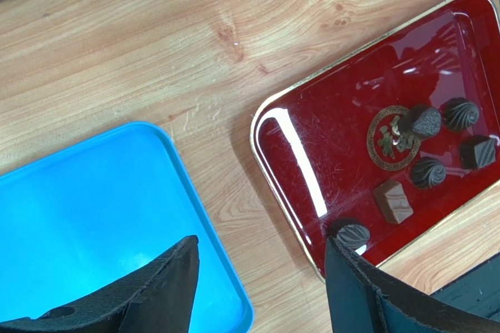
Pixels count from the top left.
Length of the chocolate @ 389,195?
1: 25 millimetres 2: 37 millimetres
2
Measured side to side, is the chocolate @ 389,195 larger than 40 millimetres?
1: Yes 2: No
2
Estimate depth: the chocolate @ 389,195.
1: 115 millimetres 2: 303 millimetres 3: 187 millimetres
2
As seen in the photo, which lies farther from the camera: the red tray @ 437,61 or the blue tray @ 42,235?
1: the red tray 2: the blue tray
1
